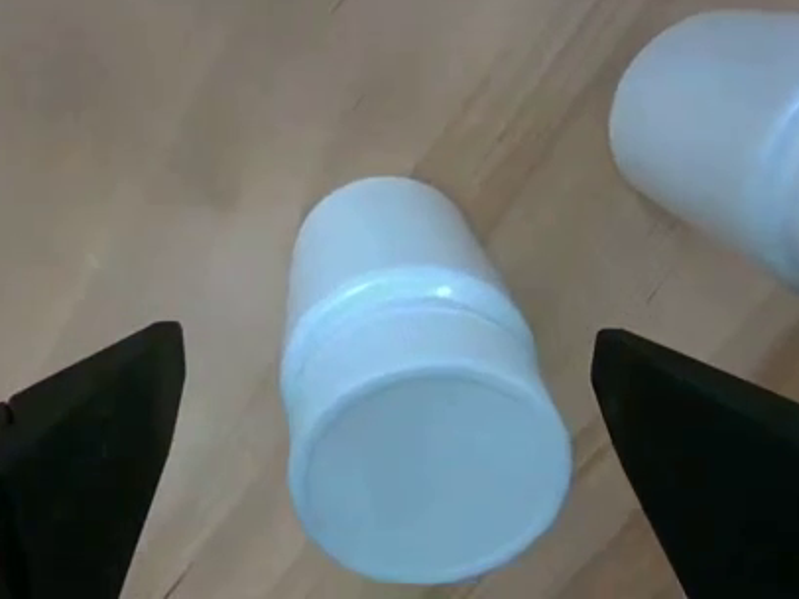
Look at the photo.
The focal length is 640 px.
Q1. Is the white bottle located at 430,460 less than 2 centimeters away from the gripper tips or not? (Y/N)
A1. N.

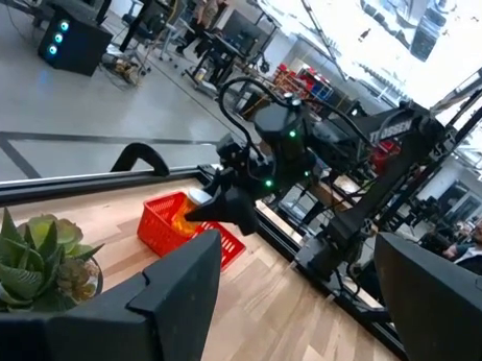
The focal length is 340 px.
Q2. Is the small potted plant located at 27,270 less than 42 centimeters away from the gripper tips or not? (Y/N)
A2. Y.

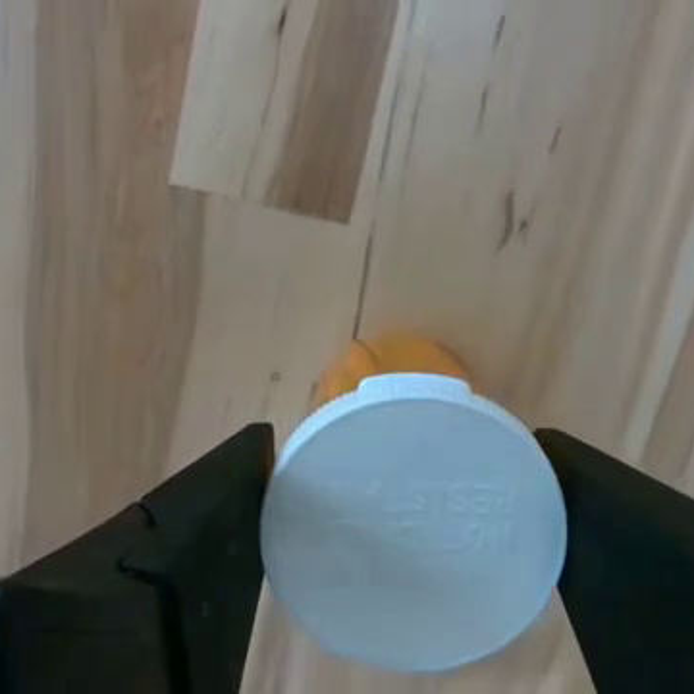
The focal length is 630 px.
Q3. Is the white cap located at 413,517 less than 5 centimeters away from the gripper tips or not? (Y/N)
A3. Y.

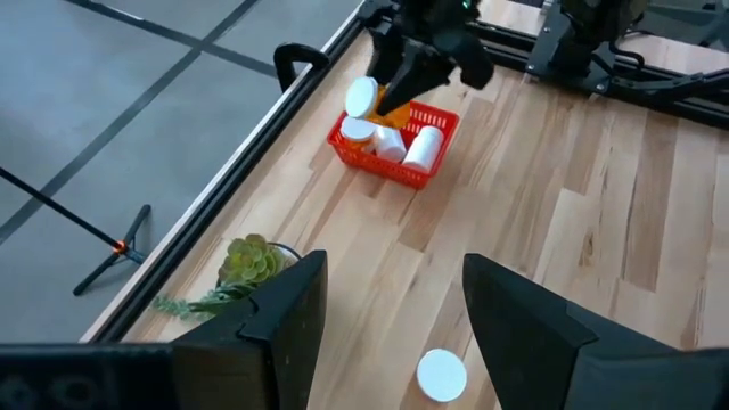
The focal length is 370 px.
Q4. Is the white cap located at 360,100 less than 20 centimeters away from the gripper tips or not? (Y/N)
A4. N.

